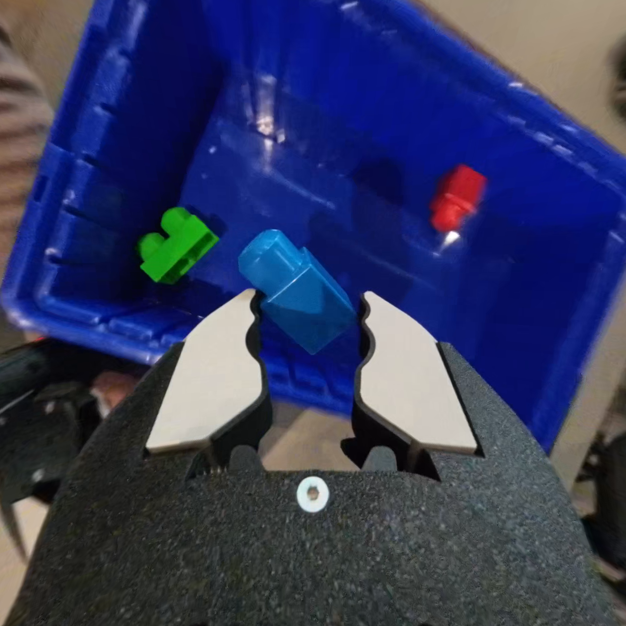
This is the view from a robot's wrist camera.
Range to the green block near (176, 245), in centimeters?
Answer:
Approximately 22.1cm
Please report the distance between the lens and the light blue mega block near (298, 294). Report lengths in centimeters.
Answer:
Approximately 11.8cm
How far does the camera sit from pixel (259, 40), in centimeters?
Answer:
Approximately 21.3cm
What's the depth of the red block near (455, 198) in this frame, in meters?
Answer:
Approximately 0.261m
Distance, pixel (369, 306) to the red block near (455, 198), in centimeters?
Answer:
Approximately 22.0cm
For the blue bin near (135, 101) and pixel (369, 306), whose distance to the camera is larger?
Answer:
The blue bin near (135, 101)
